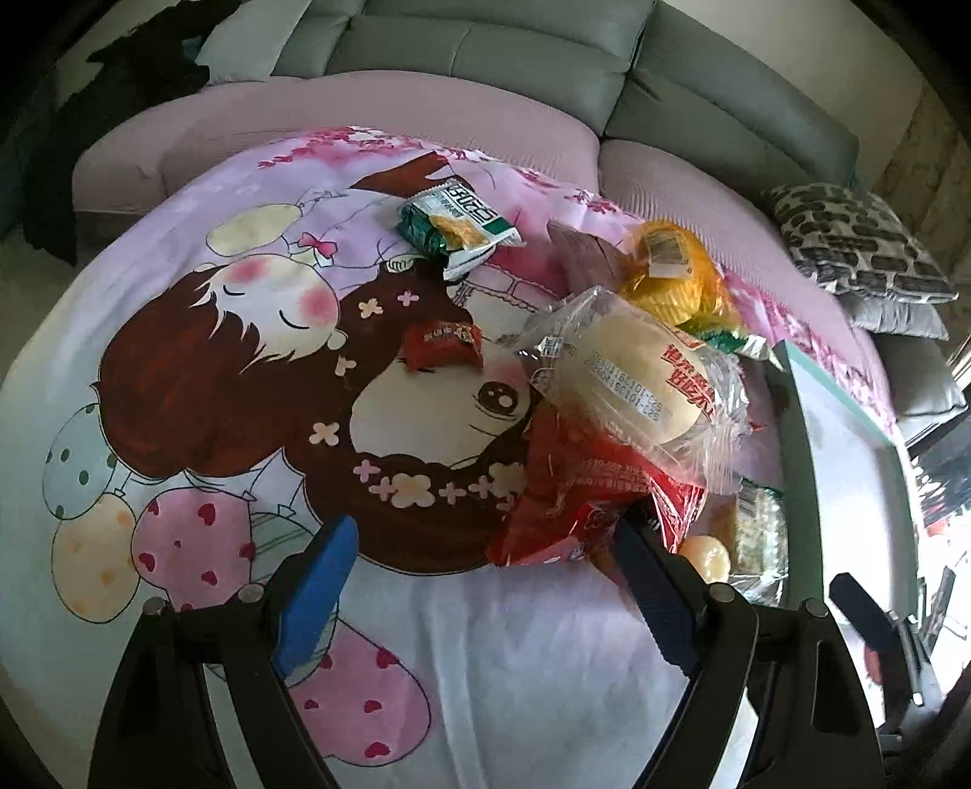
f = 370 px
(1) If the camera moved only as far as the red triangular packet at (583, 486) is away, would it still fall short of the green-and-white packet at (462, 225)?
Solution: yes
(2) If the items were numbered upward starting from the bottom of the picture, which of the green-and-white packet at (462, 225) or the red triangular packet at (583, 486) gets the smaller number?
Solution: the red triangular packet
